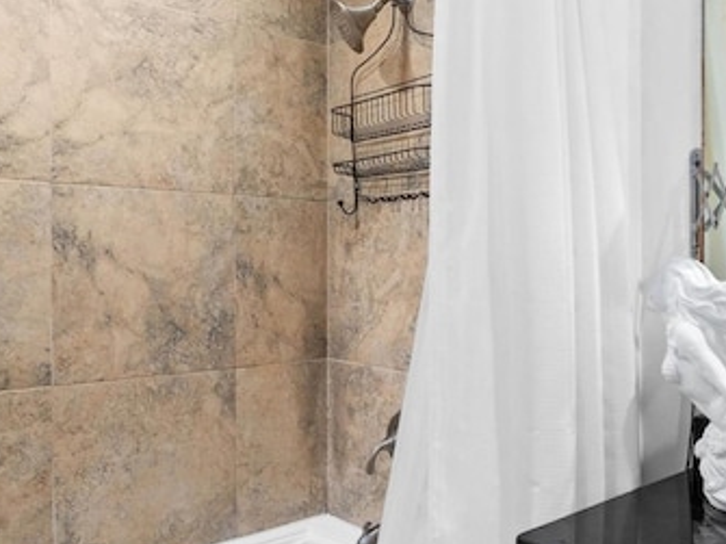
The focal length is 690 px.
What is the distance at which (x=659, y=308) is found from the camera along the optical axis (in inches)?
44.9

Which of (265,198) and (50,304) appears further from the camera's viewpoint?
(265,198)

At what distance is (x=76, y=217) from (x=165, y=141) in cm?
31

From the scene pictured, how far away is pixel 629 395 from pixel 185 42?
1431 mm

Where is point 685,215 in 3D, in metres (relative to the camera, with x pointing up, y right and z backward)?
(0.10, 0.57, -1.21)

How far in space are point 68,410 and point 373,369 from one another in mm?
819

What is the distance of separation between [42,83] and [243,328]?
794 mm

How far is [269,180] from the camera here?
205 cm

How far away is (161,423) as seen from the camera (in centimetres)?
183

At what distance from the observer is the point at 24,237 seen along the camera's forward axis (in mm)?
1628

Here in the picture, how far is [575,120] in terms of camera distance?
45.6 inches

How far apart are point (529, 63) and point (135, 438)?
4.34ft

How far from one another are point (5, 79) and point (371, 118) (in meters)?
0.94

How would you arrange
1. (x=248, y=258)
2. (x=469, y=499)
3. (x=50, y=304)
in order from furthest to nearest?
1. (x=248, y=258)
2. (x=50, y=304)
3. (x=469, y=499)

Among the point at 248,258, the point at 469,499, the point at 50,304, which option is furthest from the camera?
the point at 248,258

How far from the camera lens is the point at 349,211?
2109 millimetres

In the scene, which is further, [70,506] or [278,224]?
[278,224]

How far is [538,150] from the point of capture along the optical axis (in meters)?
1.11

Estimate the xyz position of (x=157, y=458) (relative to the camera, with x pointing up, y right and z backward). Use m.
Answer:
(-0.49, -0.54, -1.81)

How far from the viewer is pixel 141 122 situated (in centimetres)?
180

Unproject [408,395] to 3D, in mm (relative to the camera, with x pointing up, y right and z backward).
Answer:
(-225, 83, -1242)

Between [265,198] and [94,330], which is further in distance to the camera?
[265,198]

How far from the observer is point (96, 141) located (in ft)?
5.68
